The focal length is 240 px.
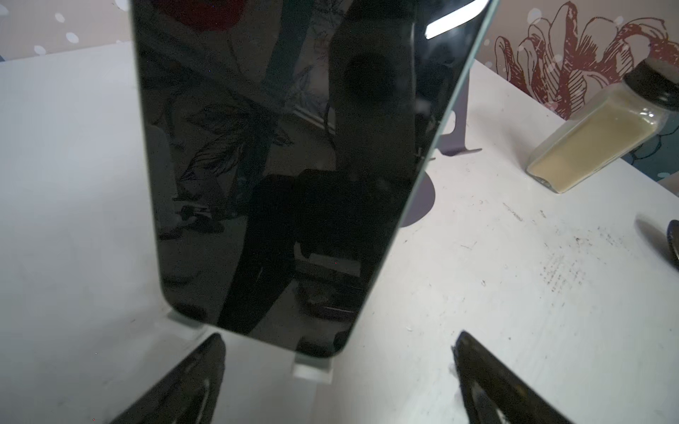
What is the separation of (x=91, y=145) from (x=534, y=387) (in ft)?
1.125

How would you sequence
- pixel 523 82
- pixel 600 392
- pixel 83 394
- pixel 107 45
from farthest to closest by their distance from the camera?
pixel 523 82 → pixel 107 45 → pixel 600 392 → pixel 83 394

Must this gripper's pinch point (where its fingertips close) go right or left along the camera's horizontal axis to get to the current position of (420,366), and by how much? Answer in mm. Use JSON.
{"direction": "right", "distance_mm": 49}

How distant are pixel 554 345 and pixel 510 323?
0.108 ft

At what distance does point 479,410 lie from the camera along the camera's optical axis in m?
0.080

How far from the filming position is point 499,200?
22.8 centimetres

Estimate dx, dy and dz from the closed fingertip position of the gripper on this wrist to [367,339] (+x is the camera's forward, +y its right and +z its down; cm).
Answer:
(4.7, 1.8, 2.3)

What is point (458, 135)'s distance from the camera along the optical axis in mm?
162

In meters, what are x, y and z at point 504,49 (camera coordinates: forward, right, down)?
(0.403, 0.283, -0.250)

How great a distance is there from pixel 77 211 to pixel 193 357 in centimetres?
14.6

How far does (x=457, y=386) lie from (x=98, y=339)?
0.197 metres

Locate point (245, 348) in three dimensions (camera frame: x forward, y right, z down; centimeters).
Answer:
(13.1, -5.1, 7.3)

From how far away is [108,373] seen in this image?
11.6cm

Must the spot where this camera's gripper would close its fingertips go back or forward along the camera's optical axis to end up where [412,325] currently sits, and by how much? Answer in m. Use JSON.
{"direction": "forward", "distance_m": 0.058}

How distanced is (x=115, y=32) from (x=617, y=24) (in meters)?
0.607

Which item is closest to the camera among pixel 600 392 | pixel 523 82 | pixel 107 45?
pixel 600 392

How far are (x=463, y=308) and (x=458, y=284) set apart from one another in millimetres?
16

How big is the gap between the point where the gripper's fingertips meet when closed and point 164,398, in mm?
56

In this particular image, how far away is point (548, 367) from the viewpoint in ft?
0.515

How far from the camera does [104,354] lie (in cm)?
11.9

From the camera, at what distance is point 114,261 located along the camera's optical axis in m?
0.141

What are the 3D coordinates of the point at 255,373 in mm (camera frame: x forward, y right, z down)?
(126, -44, 83)

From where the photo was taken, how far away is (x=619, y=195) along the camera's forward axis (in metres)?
0.267

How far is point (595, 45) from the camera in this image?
0.327 m

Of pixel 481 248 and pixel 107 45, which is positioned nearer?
pixel 481 248

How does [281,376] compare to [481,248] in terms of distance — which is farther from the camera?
[481,248]

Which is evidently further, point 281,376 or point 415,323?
point 415,323
